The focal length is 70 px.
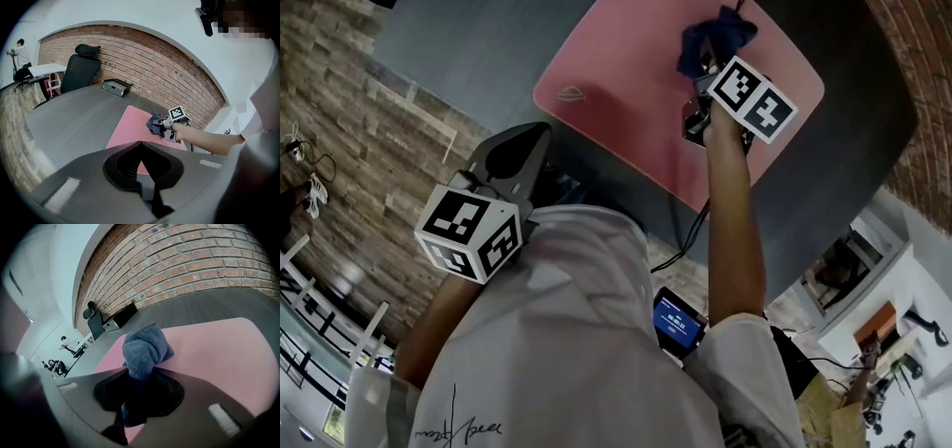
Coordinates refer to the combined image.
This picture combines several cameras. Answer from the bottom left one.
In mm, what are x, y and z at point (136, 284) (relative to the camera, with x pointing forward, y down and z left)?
(419, -347, 24)

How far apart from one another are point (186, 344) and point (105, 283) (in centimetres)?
75.2

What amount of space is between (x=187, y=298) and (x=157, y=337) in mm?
336

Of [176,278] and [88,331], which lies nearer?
[176,278]

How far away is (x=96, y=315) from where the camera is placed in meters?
0.72

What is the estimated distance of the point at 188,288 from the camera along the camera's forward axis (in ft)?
0.98

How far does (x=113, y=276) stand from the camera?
0.43 m

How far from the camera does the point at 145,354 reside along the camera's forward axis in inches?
3.15

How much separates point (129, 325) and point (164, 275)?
371 mm

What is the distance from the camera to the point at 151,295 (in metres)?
0.43

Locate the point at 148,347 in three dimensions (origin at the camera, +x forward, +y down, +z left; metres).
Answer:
(0.086, 0.019, -0.011)

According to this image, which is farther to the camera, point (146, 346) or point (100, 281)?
point (100, 281)

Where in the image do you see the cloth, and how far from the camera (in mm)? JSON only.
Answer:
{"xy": [144, 344], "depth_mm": 87}

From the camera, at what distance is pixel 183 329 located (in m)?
0.15

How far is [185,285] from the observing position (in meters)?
0.30

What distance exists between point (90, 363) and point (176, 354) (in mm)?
352

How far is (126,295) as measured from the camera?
0.51 meters

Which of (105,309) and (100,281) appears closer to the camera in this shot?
(100,281)
